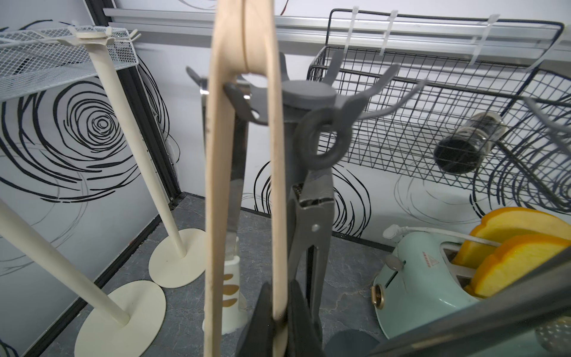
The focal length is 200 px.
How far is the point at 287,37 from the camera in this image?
301 mm

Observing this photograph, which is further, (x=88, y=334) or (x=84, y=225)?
(x=84, y=225)

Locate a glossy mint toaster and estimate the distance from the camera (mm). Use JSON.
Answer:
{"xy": [417, 288], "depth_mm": 279}

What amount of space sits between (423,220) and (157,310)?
23.30 inches

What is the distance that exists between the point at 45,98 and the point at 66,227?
0.747ft

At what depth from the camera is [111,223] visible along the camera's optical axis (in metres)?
0.48

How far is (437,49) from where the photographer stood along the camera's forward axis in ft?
0.86

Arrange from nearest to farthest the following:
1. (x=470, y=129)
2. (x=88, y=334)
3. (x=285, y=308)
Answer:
(x=285, y=308) → (x=470, y=129) → (x=88, y=334)

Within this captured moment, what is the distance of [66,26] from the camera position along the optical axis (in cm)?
34.4

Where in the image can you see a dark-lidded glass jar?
(466, 145)

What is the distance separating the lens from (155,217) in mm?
600

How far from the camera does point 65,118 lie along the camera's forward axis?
1.203 feet

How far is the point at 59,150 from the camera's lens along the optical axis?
0.37m

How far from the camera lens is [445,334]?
3.81 inches

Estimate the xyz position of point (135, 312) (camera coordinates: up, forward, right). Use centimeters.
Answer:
(-23.8, 37.7, -27.1)

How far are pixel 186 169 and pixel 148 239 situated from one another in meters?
0.20

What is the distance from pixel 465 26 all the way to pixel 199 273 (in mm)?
577

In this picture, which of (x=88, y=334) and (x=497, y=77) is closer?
(x=497, y=77)

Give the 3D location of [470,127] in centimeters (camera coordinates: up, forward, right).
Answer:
(5.3, 22.5, 21.6)
